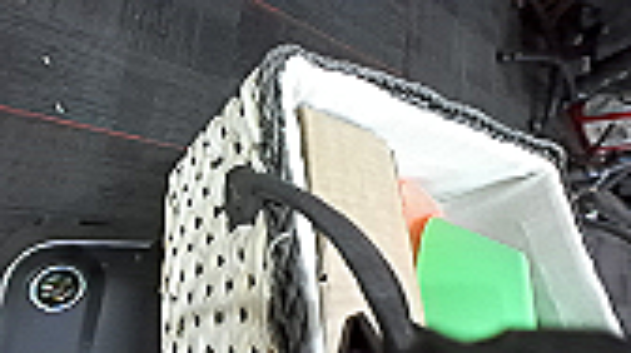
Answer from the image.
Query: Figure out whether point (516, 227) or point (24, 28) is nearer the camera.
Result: point (516, 227)
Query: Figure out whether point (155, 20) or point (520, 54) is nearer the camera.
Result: point (155, 20)
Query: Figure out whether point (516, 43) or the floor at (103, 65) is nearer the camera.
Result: floor at (103, 65)
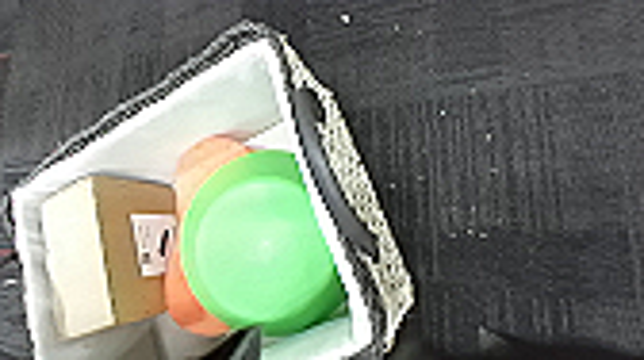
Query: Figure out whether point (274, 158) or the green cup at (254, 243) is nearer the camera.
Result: green cup at (254, 243)
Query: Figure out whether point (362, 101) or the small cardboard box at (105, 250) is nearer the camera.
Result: small cardboard box at (105, 250)
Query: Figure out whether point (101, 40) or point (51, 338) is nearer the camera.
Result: point (51, 338)
